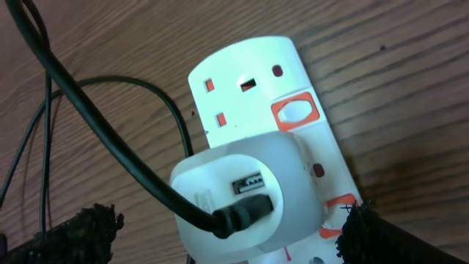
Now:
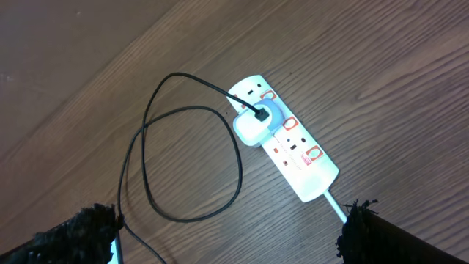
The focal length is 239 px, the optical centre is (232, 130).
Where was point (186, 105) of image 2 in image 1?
[124, 71]
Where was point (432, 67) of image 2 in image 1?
out of view
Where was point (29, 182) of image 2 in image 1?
out of view
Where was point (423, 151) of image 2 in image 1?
out of view
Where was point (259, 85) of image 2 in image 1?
[277, 70]
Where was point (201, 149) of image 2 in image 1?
hidden
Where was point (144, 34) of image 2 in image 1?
out of view
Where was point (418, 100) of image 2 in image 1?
out of view
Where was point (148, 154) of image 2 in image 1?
[56, 147]
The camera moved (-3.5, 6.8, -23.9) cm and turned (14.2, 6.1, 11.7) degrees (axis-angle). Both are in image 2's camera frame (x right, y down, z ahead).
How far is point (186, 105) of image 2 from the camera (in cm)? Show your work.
In image 1: (124, 71)
Lens distortion: small
Without the rotation = (124, 71) rotated by (-14.2, -6.1, -11.7) degrees = (90, 156)
Disparity in x = 90 - 186 = -96 px
Pixels from centre = 90 - 232 = -142 px
Depth = (focal length * move right - pixels from centre * move ahead) / disparity = (239 * (-3.5) - (-142) * (-23.9)) / (-96) = (-836.5 - 3393.8) / (-96) = -4230.3 / (-96) = 44.1 cm
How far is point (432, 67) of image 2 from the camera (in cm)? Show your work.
In image 1: out of view, so can't triangulate
Depth by eye: about 31.8 cm
